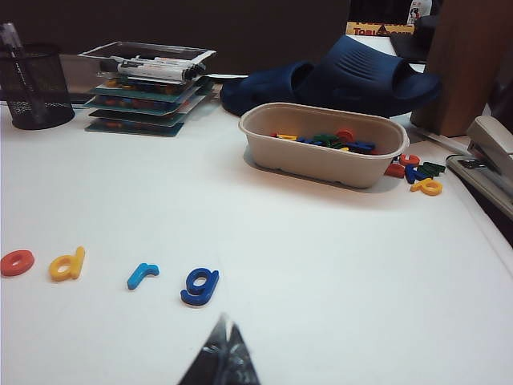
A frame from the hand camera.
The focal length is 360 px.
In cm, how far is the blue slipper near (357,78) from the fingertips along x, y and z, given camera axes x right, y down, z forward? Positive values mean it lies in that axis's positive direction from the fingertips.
(13.2, -18.2, 37.2)
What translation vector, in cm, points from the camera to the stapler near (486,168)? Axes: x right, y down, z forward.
(25.9, -2.6, 42.1)
